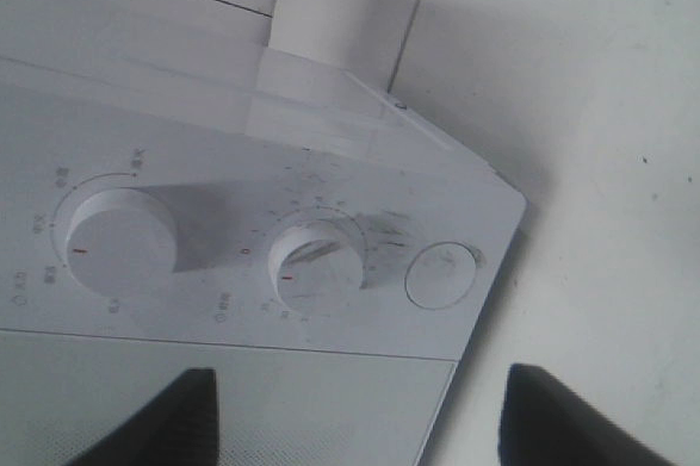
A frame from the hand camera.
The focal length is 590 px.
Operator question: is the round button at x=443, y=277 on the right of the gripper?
yes
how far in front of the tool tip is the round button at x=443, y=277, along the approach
~5.9in
